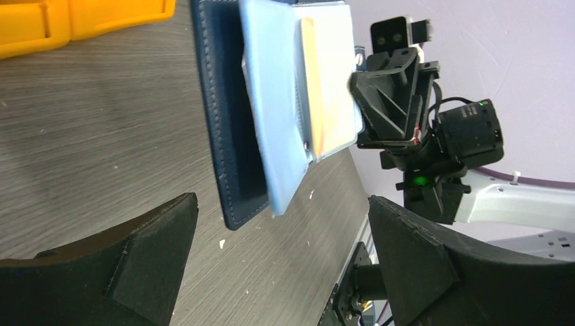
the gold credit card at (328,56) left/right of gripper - right
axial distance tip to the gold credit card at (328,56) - 9.7 cm
